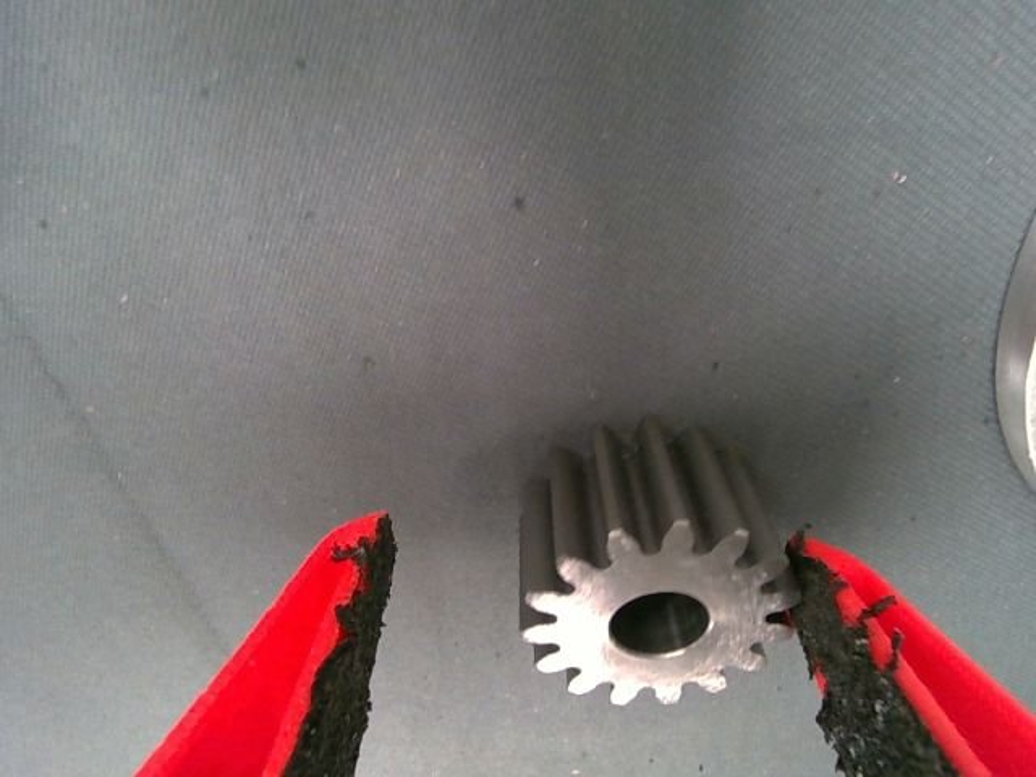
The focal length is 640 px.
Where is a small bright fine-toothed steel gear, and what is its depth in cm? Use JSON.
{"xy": [659, 586], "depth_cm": 8.8}
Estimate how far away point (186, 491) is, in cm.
11.6
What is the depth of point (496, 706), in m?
0.158
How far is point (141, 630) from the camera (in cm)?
13.8
